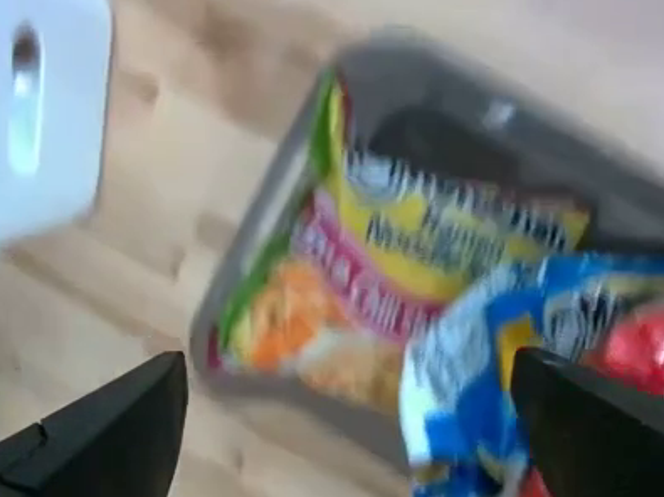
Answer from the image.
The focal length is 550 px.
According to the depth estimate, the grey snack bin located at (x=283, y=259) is 18.2 centimeters from the camera.
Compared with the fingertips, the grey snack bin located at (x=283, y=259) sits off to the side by 2.0 centimeters left.
